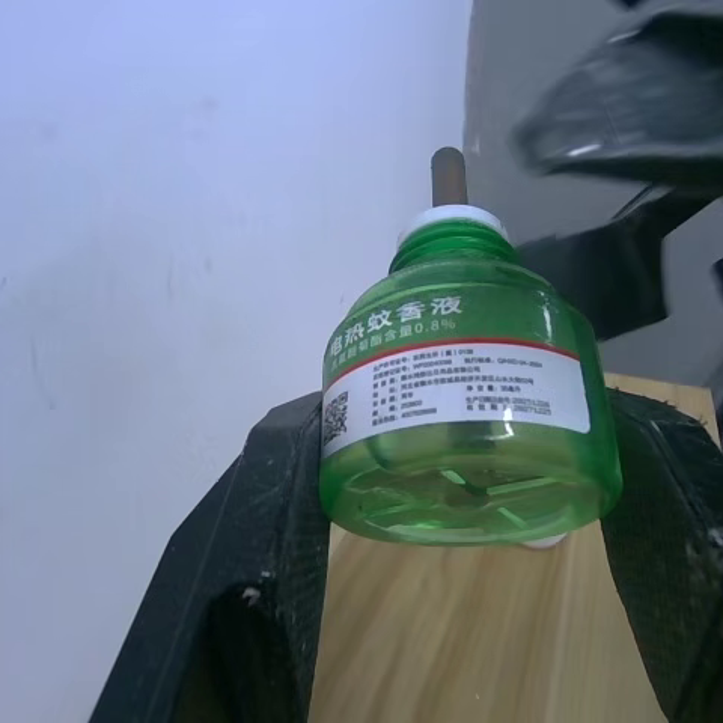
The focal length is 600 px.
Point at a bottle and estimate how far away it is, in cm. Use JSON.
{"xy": [469, 436], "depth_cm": 6.7}
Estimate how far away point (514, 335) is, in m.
0.074
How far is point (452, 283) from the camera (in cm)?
7.8
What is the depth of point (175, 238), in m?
0.275
